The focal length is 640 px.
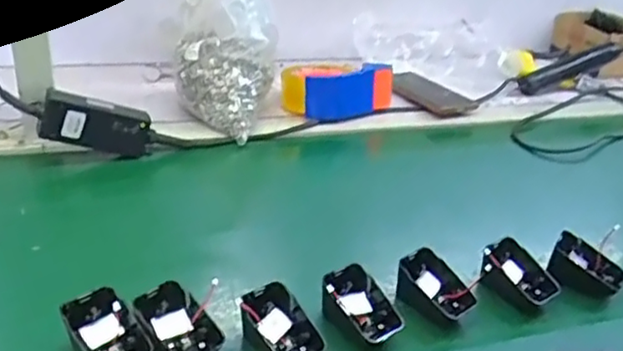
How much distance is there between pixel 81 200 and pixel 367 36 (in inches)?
22.85

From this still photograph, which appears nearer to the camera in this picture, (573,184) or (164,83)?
(164,83)

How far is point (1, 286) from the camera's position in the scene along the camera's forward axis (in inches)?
29.01

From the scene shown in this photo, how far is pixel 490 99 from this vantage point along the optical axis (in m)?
1.003

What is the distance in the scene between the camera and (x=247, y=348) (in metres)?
0.504

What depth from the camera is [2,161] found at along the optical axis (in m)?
0.749

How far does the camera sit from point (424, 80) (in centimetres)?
108.1

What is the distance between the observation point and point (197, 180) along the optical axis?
2.653 feet

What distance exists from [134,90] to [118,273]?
0.323m

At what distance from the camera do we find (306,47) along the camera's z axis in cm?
133.5

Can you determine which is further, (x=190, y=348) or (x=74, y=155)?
(x=74, y=155)

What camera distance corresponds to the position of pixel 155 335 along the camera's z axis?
476 millimetres

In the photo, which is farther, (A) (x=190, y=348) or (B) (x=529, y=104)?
(B) (x=529, y=104)

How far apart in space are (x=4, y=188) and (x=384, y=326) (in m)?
0.489

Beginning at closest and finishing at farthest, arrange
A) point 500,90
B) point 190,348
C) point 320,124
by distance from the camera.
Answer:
point 190,348, point 320,124, point 500,90

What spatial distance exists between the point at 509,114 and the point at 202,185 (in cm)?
50.9

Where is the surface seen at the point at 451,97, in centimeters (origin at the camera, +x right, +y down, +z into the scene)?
(22.4, -12.5, 102.7)

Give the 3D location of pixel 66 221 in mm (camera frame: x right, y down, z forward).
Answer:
(-268, 51, 700)

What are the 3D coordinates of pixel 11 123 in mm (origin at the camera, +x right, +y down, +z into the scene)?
(-365, -63, 778)

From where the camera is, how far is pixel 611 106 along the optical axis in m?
1.088

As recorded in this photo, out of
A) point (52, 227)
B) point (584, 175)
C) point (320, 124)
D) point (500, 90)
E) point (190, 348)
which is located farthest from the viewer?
point (584, 175)

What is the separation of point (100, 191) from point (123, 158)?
0.046 m

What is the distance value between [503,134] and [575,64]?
0.221m
